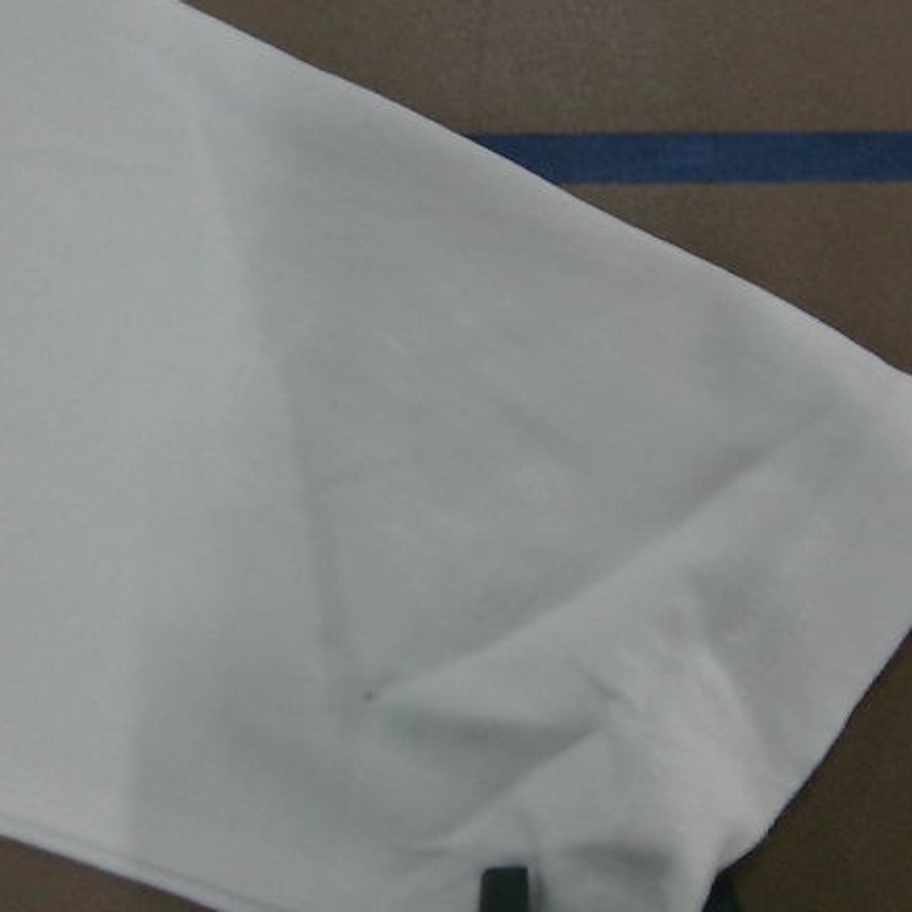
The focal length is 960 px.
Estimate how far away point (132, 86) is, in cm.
18.6
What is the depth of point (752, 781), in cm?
15.3
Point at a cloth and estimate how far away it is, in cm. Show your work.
Location: (357, 526)
Edge pixels: (101, 865), (454, 136)
Apparent size = sqrt((454 - 101)**2 + (865 - 136)**2) = 810 px
True size ~ 13.9 cm
Distance = focal length * true size / apparent size = 960 * 13.9 / 810 = 16.5 cm
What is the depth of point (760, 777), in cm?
15.4
